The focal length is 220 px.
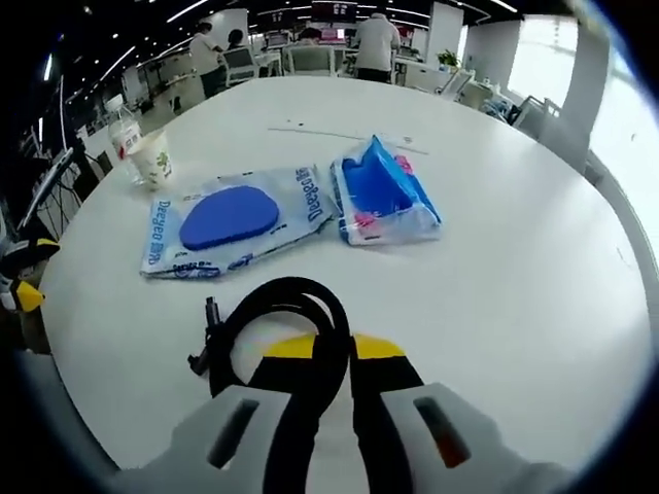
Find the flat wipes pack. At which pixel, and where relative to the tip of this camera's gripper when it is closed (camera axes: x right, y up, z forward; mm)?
(229, 221), offset (-114, 77, 69)

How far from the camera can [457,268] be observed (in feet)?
0.605

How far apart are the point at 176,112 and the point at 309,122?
473.2cm

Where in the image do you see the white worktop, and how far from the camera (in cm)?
(515,257), 19.3 cm

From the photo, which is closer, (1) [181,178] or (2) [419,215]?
(2) [419,215]

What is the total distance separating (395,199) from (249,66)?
9.464 ft

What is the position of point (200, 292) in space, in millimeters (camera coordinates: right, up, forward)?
(-117, -43, 162)

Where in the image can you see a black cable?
[276,325]

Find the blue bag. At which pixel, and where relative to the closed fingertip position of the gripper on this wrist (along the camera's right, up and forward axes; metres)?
[383,192], offset (0.039, 0.106, 0.083)

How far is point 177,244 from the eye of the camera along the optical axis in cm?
18.5

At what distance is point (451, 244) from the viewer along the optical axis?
0.201 m

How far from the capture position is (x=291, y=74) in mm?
1647

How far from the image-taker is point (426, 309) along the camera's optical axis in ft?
0.528

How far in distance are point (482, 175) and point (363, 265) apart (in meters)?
0.281

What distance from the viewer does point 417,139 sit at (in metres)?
0.343

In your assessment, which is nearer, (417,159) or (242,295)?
(242,295)

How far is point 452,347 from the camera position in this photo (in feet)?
0.459

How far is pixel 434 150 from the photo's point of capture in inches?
12.69

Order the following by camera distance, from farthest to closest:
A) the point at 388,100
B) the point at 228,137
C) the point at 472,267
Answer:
the point at 388,100 > the point at 228,137 > the point at 472,267

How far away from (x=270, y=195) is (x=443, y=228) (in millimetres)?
190

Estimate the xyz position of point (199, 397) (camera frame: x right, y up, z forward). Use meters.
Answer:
(-0.100, -0.116, 0.108)
